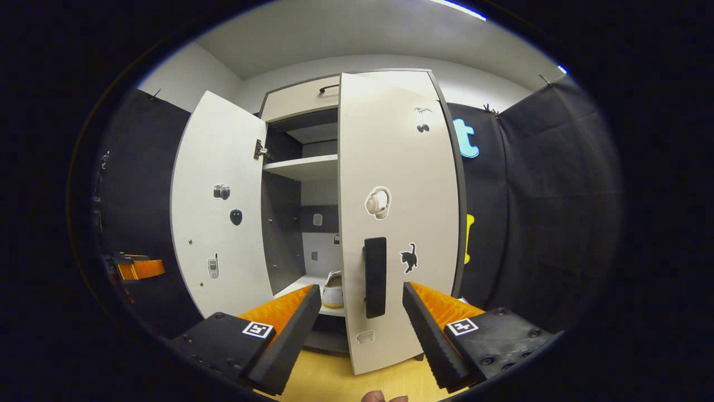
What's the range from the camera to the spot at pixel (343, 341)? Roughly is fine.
42 centimeters

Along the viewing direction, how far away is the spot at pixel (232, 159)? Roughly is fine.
32 centimeters

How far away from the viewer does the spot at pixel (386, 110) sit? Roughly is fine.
30 centimeters

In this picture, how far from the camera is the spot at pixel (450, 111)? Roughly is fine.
90 centimeters

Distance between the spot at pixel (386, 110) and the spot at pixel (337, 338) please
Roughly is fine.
73 centimeters

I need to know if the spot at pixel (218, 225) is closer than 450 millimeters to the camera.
yes

